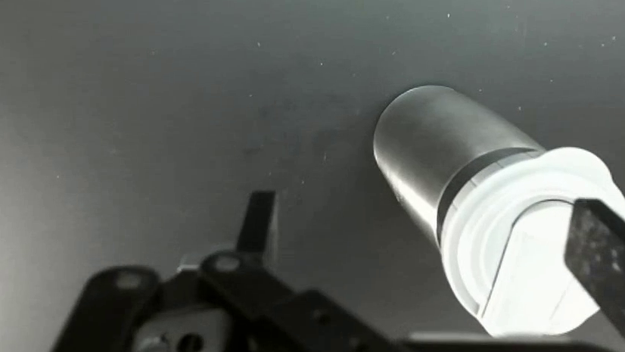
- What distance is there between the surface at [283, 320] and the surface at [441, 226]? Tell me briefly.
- It's about 0.196m.
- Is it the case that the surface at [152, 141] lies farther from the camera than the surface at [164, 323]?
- yes
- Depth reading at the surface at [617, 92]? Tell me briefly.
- The depth is 0.479m.
